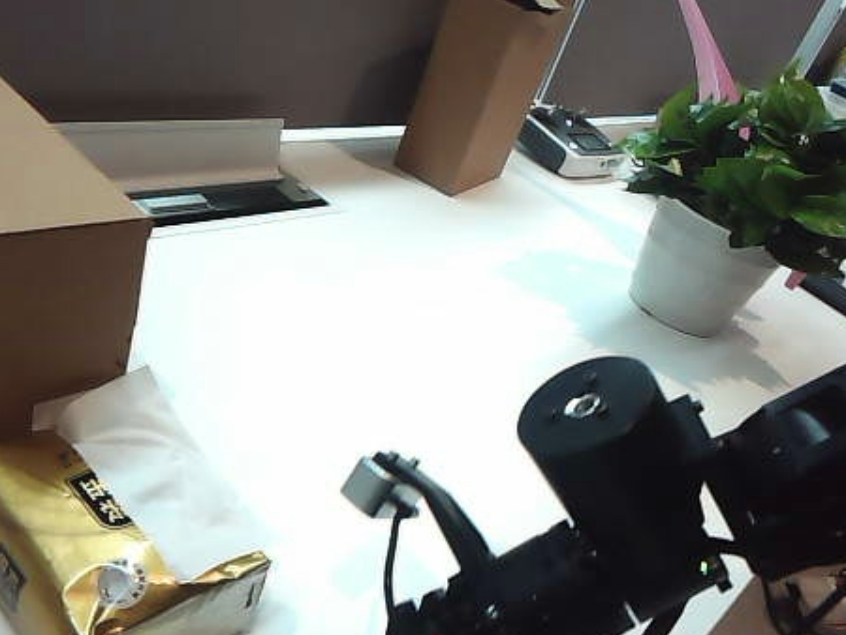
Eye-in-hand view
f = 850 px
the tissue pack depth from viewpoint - 381 mm
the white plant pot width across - 126 mm
